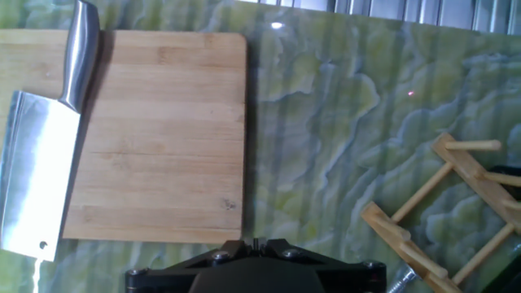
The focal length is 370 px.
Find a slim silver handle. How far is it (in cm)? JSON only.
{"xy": [84, 32], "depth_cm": 39.7}
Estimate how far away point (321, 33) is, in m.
0.424
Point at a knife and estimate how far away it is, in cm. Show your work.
Location: (44, 117)
Opposite edges: (7, 119), (77, 133)
Apparent span = √((77 − 7)² + (133 − 119)²) = 71 px
Physical span ≈ 8.1 cm
Distance = focal length × physical span ÷ apparent span = 370 × 8.1 ÷ 71 = 42.2 cm
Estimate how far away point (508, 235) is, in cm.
41.5
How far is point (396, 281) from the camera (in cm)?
42.1
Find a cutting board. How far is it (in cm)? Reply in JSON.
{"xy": [158, 191], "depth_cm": 41.6}
